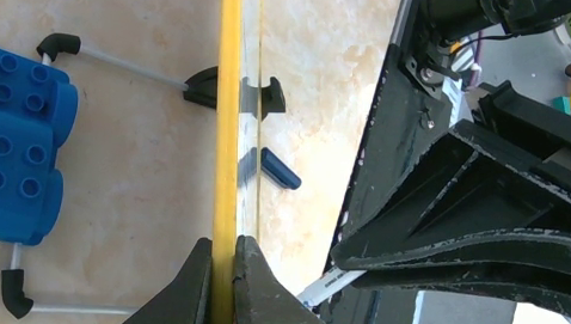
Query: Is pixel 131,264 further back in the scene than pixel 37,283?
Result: yes
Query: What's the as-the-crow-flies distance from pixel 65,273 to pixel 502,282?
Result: 21 cm
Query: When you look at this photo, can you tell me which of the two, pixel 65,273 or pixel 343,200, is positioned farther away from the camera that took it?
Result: pixel 343,200
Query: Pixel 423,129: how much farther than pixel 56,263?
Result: 30 cm
